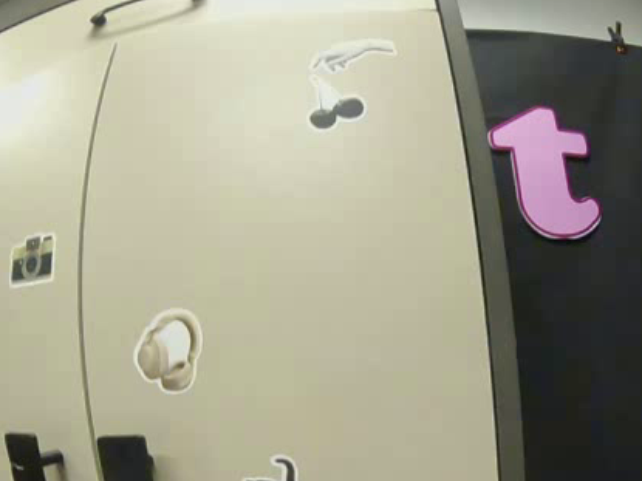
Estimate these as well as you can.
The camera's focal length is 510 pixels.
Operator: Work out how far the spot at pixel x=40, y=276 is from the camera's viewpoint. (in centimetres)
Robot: 28.4 centimetres.
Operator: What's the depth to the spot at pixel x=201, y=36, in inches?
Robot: 13.2 inches.
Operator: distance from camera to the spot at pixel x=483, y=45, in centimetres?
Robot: 100.8 centimetres.
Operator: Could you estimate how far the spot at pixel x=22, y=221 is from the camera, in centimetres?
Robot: 29.9 centimetres.
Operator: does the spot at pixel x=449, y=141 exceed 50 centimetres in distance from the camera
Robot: No.
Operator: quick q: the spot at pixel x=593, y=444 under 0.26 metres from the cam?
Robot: No.
